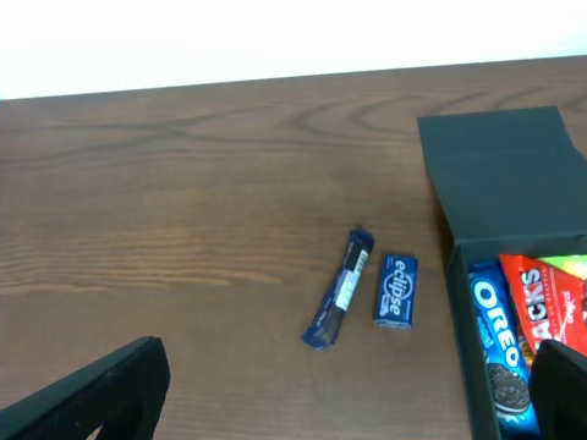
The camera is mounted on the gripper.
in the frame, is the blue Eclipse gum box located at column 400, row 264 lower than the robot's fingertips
No.
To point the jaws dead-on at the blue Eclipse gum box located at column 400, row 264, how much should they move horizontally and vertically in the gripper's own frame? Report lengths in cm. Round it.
right: 6, down: 17
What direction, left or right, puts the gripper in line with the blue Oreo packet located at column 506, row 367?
right
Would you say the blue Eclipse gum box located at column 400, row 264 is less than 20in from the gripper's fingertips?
Yes.
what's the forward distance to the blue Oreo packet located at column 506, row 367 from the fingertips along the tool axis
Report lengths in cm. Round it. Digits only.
20
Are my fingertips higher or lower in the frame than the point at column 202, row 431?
Higher.
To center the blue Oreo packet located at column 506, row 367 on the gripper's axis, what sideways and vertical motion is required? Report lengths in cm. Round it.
right: 15, down: 21
